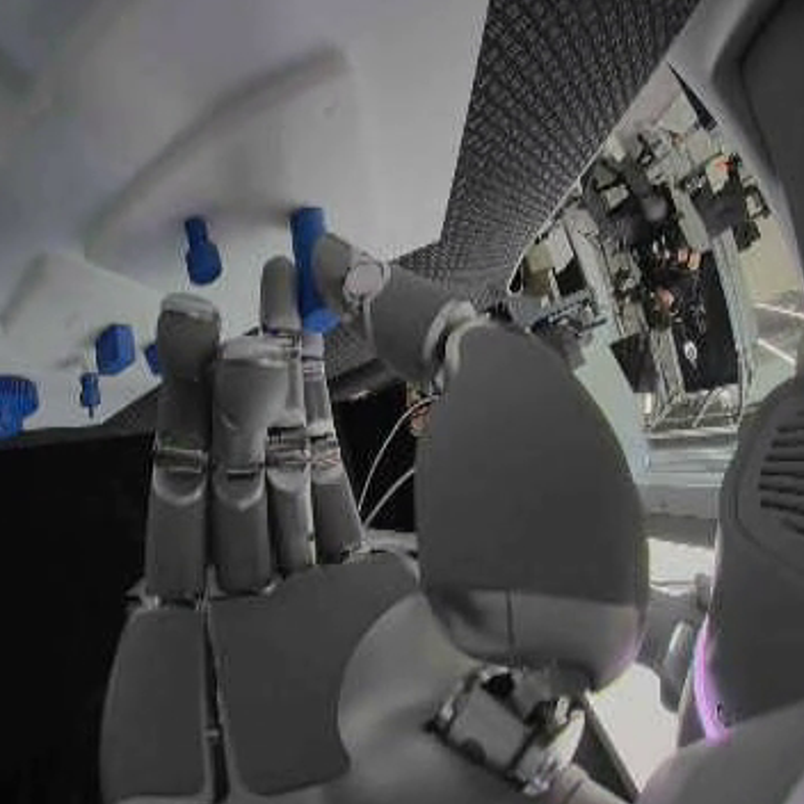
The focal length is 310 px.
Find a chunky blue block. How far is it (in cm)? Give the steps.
Location: (115, 348)
Opposite edges: (116, 325), (116, 373)
Size in pixels = 373 - 325 = 48 px
Actual size ≈ 2.0 cm
Depth = focal length * actual size / size in pixels = 310 * 2.0 / 48 = 12.9 cm
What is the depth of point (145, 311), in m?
0.141
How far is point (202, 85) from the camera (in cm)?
6.3
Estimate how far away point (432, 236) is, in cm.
21.5
